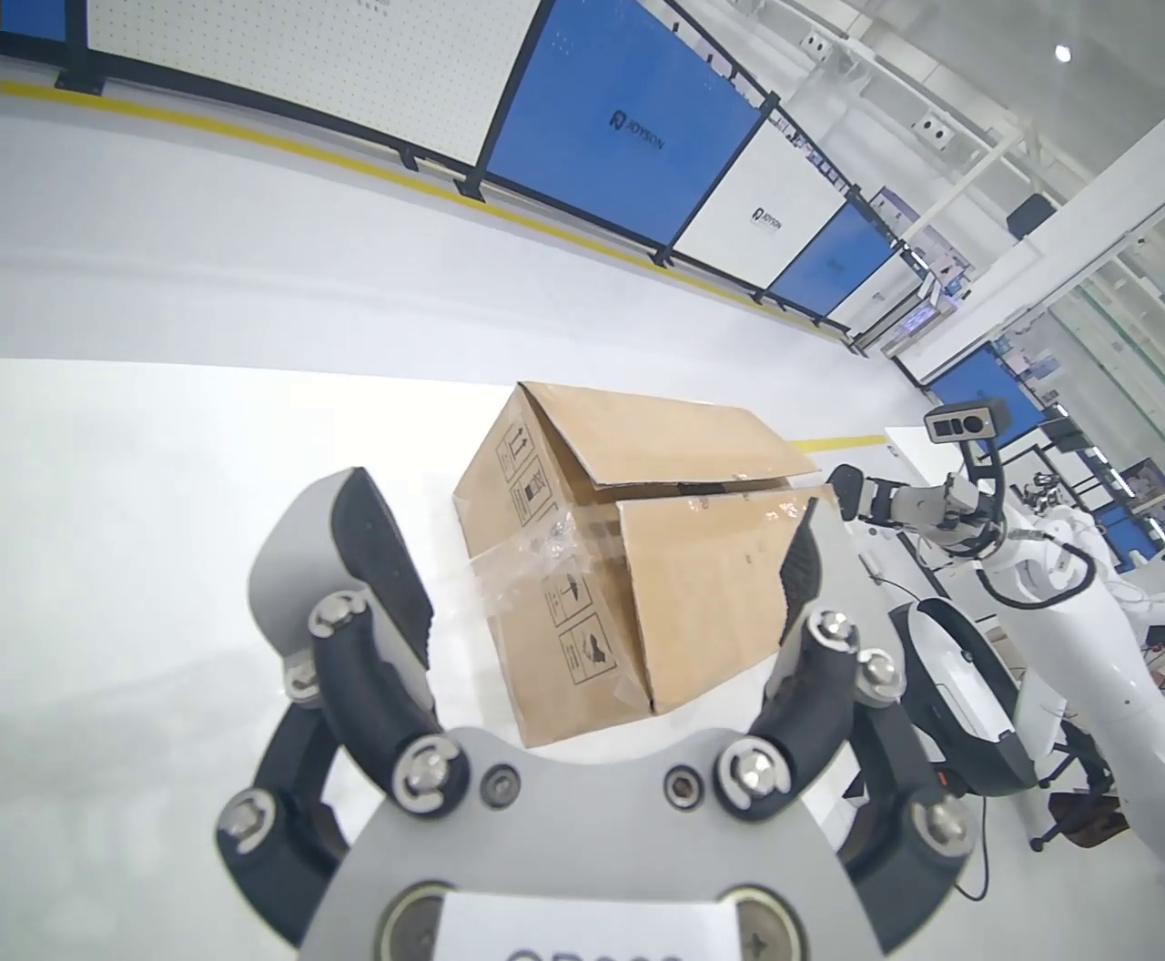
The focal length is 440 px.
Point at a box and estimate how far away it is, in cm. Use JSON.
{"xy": [630, 509], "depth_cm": 26.1}
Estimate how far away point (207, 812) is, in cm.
22.8
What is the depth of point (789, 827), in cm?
5.2
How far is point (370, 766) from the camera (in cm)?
6.3
